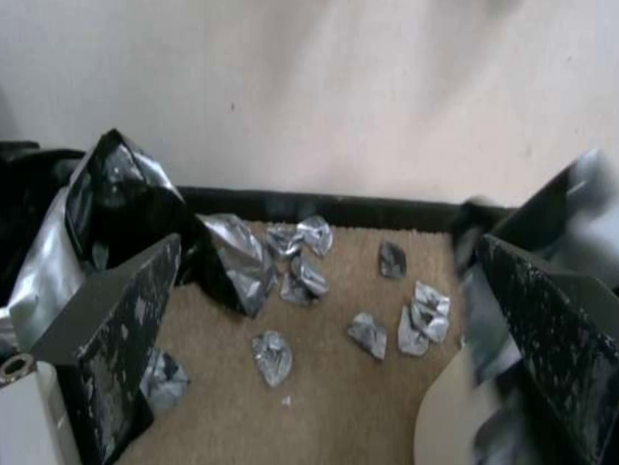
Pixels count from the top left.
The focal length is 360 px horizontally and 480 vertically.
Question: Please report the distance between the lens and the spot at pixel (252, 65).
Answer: approx. 42.7 centimetres

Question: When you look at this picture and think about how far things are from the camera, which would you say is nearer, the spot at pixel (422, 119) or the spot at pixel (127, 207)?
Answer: the spot at pixel (127, 207)

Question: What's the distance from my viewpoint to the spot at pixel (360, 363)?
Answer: approx. 52.2 centimetres

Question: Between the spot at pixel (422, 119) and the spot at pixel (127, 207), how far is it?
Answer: approx. 38.0 centimetres

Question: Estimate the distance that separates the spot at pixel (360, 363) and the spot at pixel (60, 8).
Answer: approx. 48.5 centimetres

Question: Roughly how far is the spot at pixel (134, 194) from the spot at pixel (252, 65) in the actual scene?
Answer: approx. 17.8 centimetres

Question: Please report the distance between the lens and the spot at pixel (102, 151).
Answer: approx. 31.8 centimetres

